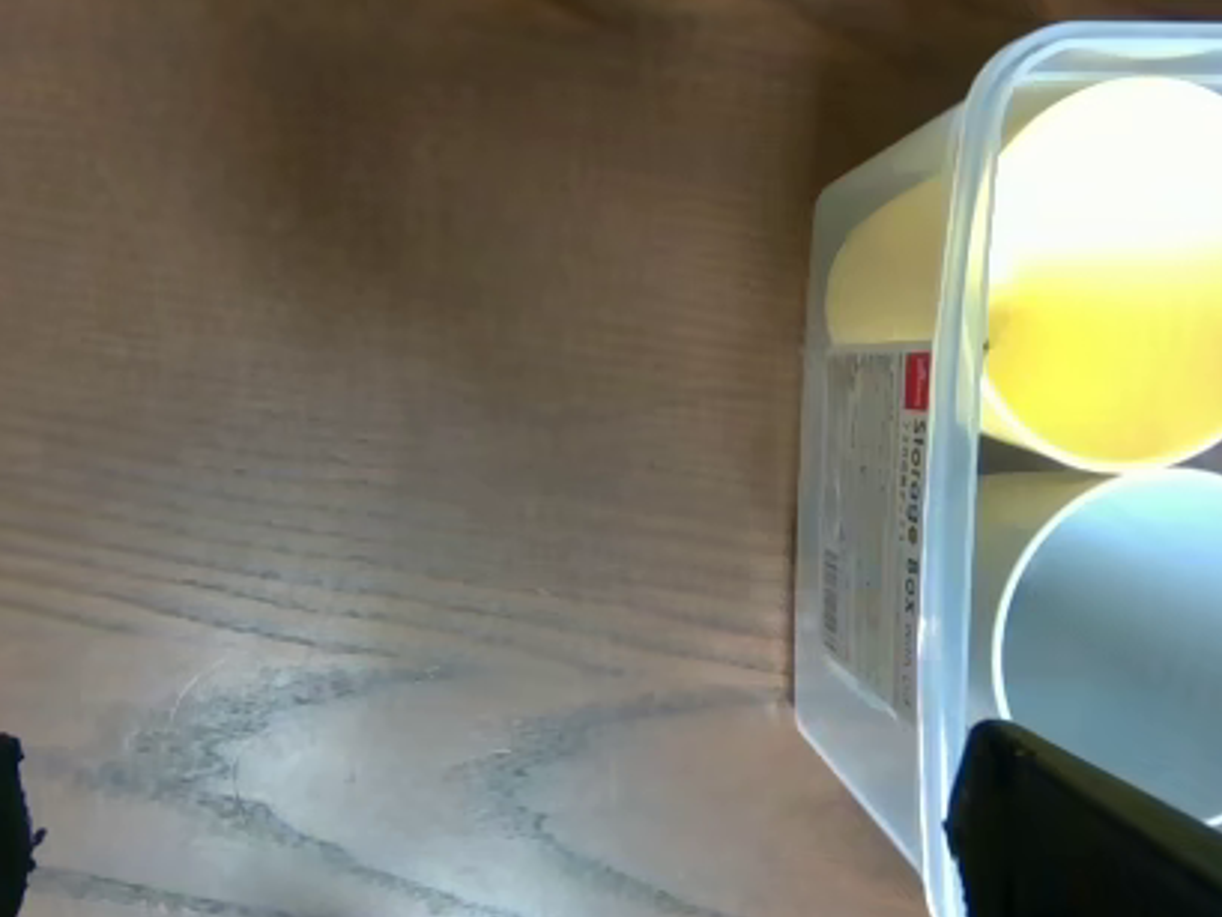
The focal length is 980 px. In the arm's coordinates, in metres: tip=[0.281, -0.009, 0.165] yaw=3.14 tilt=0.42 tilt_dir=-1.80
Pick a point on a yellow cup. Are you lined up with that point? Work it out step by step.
Yellow cup: at (1151, 228)
Where the gripper would land: (404, 527)
Gap right in the image ≈ 0.165 m
Gap up in the image ≈ 0.076 m
Image right, in the arm's axes = (cos(yaw), sin(yaw)) = (cos(3.14), sin(3.14)) = (-1.000, 0.002)
Image up, in the arm's axes = (-sin(yaw), cos(yaw)) = (-0.002, -1.000)
Move = gap right · image right + gap up · image up = 0.165 · (-1.000, 0.002) + 0.076 · (-0.002, -1.000) = (-0.165, -0.076) m
New position = tip + move = (0.281, -0.009) + (-0.165, -0.076) = (0.116, -0.085) m
Length of the move = √((-0.165)² + (-0.076)²) = 0.182 m
Lined up (within 0.02 m)? 0.182 ≥ 0.02, so no
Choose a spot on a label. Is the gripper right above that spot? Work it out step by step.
Label: at (870, 431)
Where the gripper would land: (404, 527)
Gap right in the image ≈ 0.106 m
Gap up in the image ≈ 0.030 m
Image right, in the arm's axes = (cos(yaw), sin(yaw)) = (cos(3.14), sin(3.14)) = (-1.000, 0.002)
Image up, in the arm's axes = (-sin(yaw), cos(yaw)) = (-0.002, -1.000)
Move = gap right · image right + gap up · image up = 0.106 · (-1.000, 0.002) + 0.030 · (-0.002, -1.000) = (-0.106, -0.030) m
New position = tip + move = (0.281, -0.009) + (-0.106, -0.030) = (0.175, -0.039) m
Length of the move = √((-0.106)² + (-0.030)²) = 0.110 m
Lined up (within 0.02 m)? 0.110 ≥ 0.02, so no
